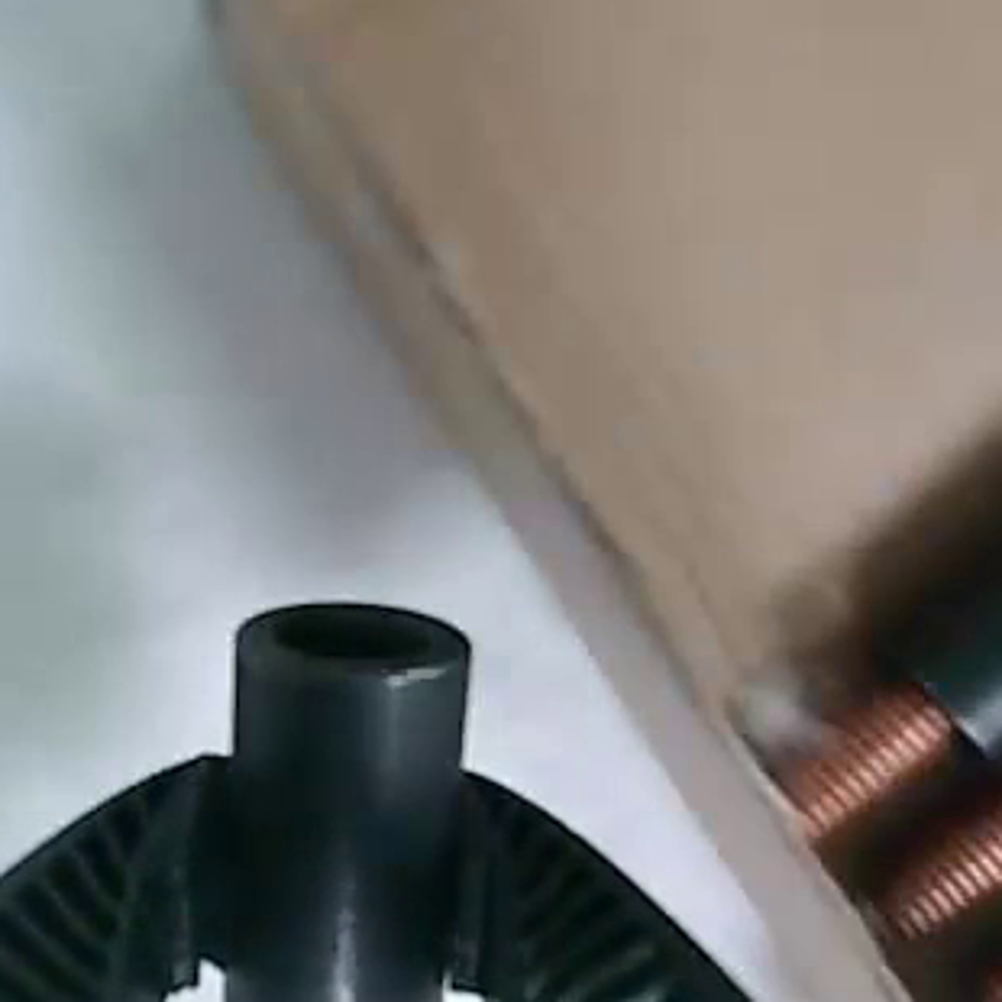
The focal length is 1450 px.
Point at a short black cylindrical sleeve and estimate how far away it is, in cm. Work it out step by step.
Position in the image: (347, 803)
Edges: (221, 837), (453, 855)
Size in pixels = sqrt((453 - 221)**2 + (855 - 837)**2) = 233 px
Actual size ~ 2.0 cm
Distance = focal length * actual size / size in pixels = 1450 * 2.0 / 233 = 12.4 cm
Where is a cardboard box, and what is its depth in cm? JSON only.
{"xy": [615, 153], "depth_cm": 14.4}
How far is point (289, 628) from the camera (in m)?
0.125
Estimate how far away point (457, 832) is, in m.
0.126
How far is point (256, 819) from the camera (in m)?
0.122
